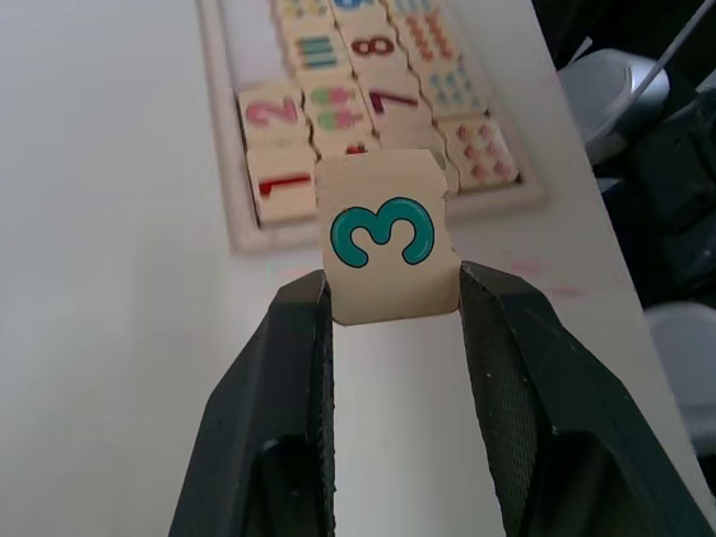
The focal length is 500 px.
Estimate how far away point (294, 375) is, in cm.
6.6
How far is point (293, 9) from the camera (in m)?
0.256
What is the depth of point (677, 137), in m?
0.335
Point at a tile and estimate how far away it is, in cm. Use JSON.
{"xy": [280, 172], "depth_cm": 20.4}
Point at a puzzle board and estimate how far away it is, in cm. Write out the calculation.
Pixel: (380, 72)
Endpoints: (210, 102), (478, 63)
Size in pixels = sqrt((478 - 210)^2 + (102 - 63)^2) = 271 px
Actual size ≈ 13.2 cm
Distance from the camera = focal length * actual size / size in pixels = 500 * 13.2 / 271 = 24.4 cm
